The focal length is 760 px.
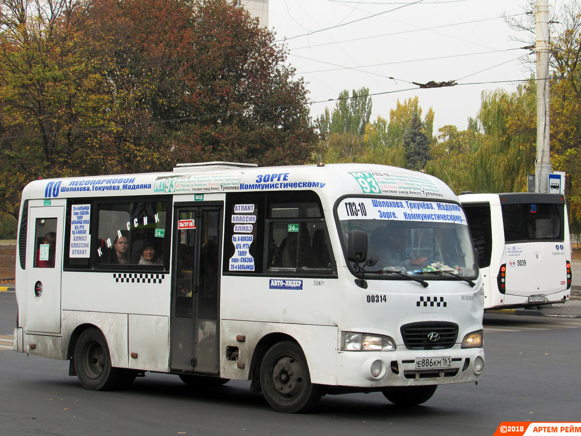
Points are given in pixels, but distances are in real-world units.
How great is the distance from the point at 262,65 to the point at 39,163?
45.3ft

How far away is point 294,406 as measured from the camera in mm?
8211

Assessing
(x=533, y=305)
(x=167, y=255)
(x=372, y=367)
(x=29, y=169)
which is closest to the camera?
(x=372, y=367)

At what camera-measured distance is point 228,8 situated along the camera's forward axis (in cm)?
4310

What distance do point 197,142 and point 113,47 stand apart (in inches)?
248

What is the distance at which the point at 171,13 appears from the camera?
42.2 m

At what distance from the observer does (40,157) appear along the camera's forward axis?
118 ft

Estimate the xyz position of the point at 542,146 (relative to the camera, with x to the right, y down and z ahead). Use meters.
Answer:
(7.80, -2.21, 23.64)

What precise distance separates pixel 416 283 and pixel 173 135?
33.0m

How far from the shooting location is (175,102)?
40.7 m

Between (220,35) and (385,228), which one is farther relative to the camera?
(220,35)

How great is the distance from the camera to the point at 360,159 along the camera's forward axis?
7667 centimetres

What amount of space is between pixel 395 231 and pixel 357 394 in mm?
2777

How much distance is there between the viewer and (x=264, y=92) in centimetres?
4240

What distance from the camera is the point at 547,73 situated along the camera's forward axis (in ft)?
76.8

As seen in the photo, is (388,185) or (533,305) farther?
(533,305)

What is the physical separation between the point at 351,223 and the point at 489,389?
11.9 feet

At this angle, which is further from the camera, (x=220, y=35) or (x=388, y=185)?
(x=220, y=35)

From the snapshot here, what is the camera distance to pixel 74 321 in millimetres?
10528

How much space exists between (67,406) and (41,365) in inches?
157

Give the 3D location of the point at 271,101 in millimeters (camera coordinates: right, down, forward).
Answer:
(-1061, -6452, 42150)

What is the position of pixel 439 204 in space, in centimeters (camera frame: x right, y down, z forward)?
(174, -16, 891)

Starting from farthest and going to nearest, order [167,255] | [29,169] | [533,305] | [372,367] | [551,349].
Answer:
[29,169] → [533,305] → [551,349] → [167,255] → [372,367]
